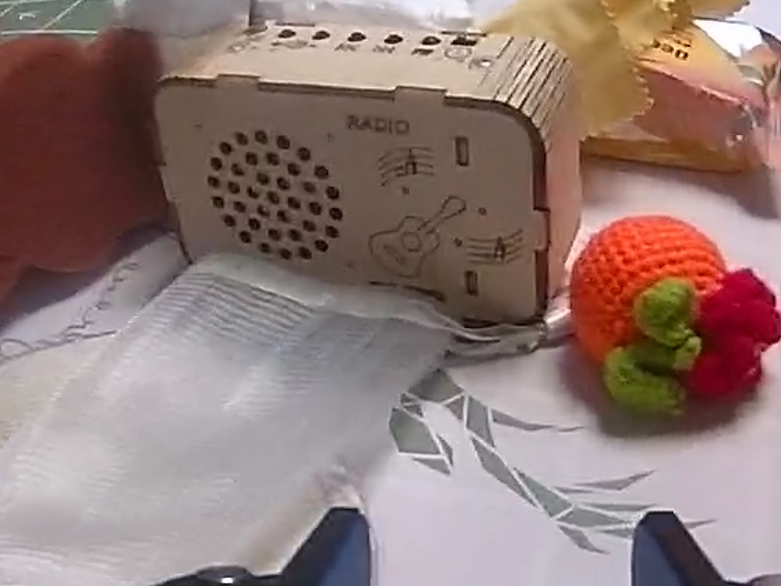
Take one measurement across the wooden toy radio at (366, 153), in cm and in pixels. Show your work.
Real span ≈ 7.0 cm
Edges: (360, 281), (373, 28)
Span in pixels = sqrt((373 - 360)^2 + (281 - 28)^2) = 253 px
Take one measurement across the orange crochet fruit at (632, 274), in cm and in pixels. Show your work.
Real span ≈ 3.8 cm
Edges: (572, 314), (699, 232)
Span in pixels = sqrt((699 - 572)^2 + (314 - 232)^2) = 151 px
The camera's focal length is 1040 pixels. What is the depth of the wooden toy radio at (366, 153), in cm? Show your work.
Distance = focal length * real span / span in pixels = 1040 * 7.0 / 253 = 28.8 cm
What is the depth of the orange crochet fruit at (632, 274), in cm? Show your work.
Distance = focal length * real span / span in pixels = 1040 * 3.8 / 151 = 26.2 cm
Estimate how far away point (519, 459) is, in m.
0.252
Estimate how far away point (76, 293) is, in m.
0.314
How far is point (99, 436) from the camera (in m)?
0.245
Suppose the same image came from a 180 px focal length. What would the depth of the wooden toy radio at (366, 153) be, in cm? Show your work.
Distance = focal length * real span / span in pixels = 180 * 7.0 / 253 = 5.0 cm
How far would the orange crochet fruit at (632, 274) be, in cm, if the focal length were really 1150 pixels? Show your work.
Distance = focal length * real span / span in pixels = 1150 * 3.8 / 151 = 28.9 cm
